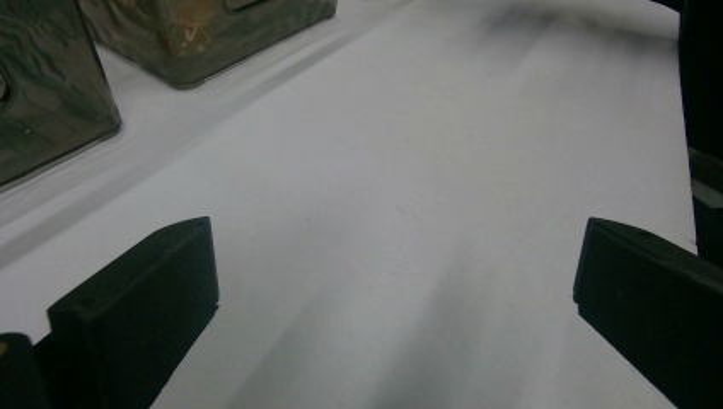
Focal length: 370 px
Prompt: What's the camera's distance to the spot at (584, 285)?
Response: I'd estimate 8.1 cm.

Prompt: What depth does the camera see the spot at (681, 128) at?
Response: I'd estimate 26.0 cm.

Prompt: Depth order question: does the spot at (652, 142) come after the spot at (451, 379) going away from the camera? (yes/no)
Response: yes

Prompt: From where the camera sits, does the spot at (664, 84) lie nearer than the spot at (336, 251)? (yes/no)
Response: no

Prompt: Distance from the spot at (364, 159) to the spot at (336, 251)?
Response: Best guess: 5.7 cm.

